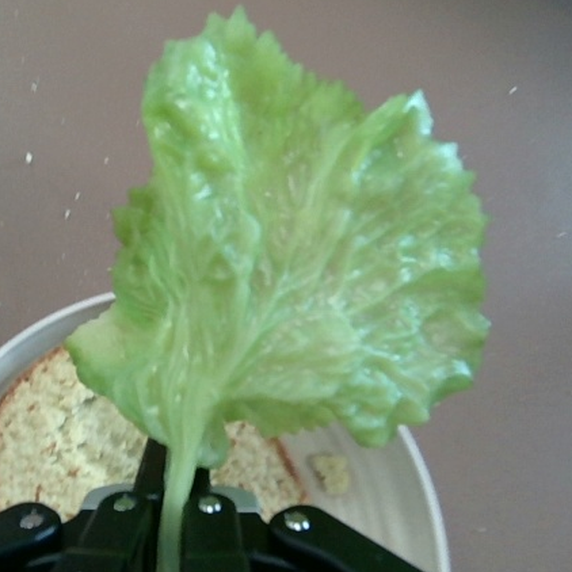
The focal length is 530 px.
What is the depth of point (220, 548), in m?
0.098
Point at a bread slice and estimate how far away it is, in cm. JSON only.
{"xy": [57, 441], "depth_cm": 19.9}
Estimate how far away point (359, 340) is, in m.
0.124
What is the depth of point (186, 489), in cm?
12.4
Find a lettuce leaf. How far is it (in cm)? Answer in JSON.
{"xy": [298, 281], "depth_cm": 12.2}
